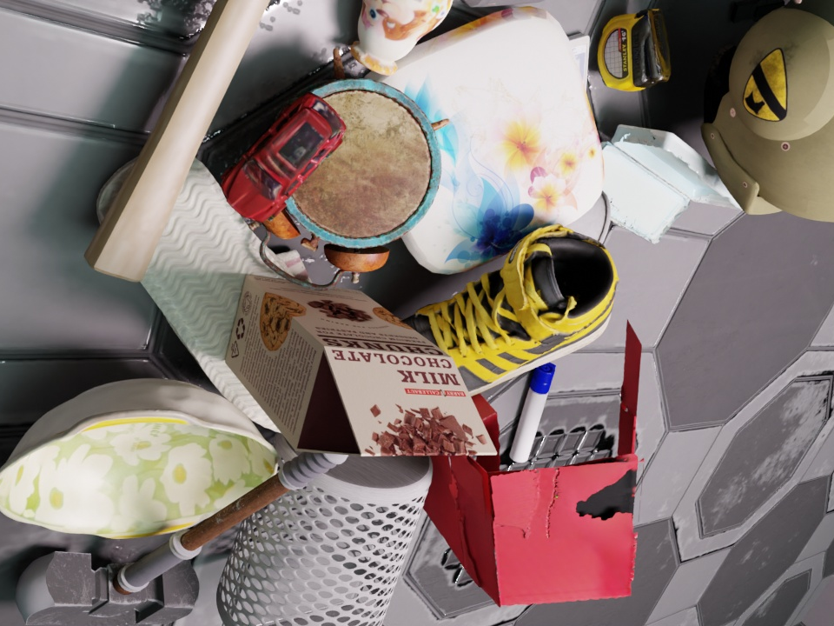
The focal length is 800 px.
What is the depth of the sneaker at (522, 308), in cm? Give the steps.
Opposite edges: (453, 361), (609, 253)
Real size across the line of sight ≈ 15.9 cm
Size in the image = √((609 - 453)² + (361 - 253)²) = 190 px
Distance from the camera = focal length · real size / size in the image = 800 · 15.9 / 190 = 66.9 cm
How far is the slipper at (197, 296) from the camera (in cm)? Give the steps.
Opposite edges: (105, 184), (277, 431)
Real size across the line of sight ≈ 22.8 cm
Size in the image = √((277 - 105)² + (431 - 184)²) = 301 px
Distance from the camera = focal length · real size / size in the image = 800 · 22.8 / 301 = 60.6 cm
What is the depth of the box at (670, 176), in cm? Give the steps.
Opposite edges: (608, 203), (737, 204)
Real size across the line of sight ≈ 13.5 cm
Size in the image = √((737 - 608)² + (204 - 203)²) = 129 px
Distance from the camera = focal length · real size / size in the image = 800 · 13.5 / 129 = 83.7 cm
